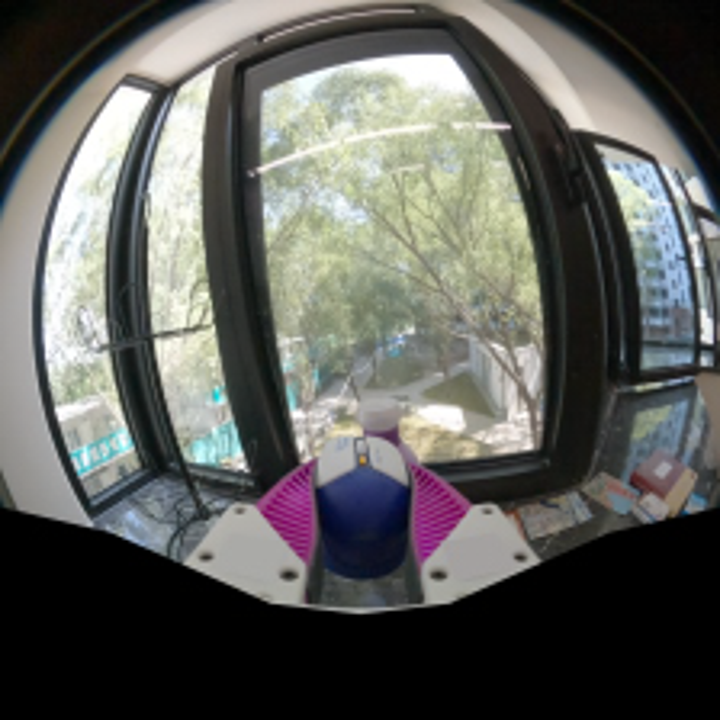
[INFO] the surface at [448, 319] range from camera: 47.1 cm
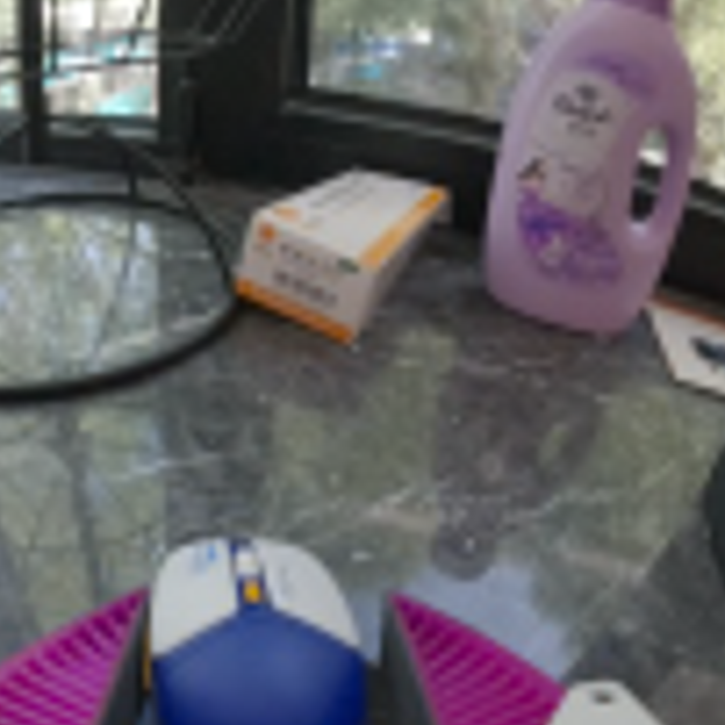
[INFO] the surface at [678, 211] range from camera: 37.1 cm
